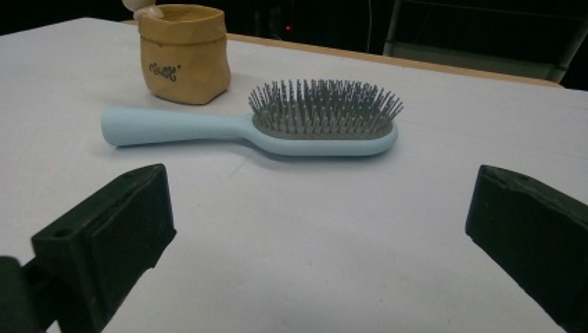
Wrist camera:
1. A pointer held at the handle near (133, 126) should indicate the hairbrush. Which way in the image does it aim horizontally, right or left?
right
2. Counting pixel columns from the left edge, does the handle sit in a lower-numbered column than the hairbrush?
yes
